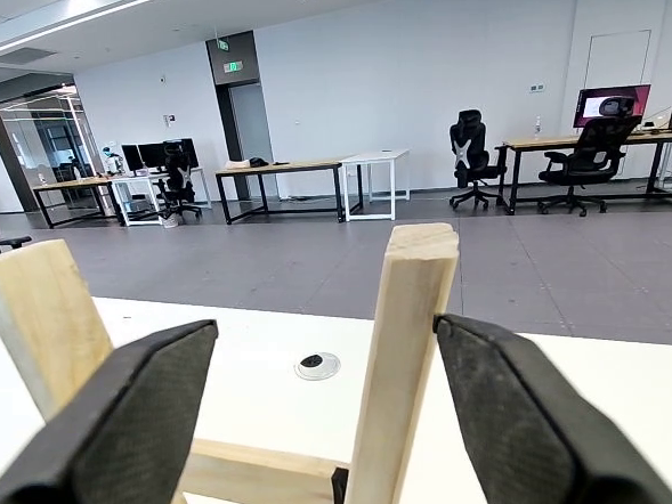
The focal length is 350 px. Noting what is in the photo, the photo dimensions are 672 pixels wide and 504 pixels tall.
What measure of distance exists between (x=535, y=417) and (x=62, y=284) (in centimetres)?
15.0

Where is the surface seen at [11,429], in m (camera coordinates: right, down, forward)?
(-0.361, 0.196, 0.359)

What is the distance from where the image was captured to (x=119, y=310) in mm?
617

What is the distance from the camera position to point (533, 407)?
0.058 m

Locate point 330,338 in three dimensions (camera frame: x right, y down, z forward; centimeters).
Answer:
(-0.8, 11.5, 44.9)

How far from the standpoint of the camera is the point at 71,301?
0.126 m

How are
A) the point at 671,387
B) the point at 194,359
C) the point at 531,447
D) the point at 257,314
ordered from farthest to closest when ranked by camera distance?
1. the point at 257,314
2. the point at 671,387
3. the point at 194,359
4. the point at 531,447

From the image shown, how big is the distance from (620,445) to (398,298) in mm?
62

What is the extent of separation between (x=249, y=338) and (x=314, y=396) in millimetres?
160

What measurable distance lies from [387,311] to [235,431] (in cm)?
29.3

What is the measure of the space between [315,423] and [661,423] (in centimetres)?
30.0

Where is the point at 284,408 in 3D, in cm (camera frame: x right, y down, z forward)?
(-5.4, 16.3, 34.5)

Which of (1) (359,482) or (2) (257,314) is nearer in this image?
(1) (359,482)

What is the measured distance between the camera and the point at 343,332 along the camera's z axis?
0.460m

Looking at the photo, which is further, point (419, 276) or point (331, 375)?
point (331, 375)

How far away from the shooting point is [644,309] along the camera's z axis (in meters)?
1.589

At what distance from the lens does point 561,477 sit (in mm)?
52

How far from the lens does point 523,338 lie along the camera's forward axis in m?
0.073

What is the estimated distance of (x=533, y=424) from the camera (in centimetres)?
5.7

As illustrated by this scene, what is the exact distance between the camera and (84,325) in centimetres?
12.9

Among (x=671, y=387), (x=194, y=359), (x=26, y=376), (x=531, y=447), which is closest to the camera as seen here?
(x=531, y=447)

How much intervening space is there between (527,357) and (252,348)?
0.429m

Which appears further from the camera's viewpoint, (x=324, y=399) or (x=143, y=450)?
(x=324, y=399)
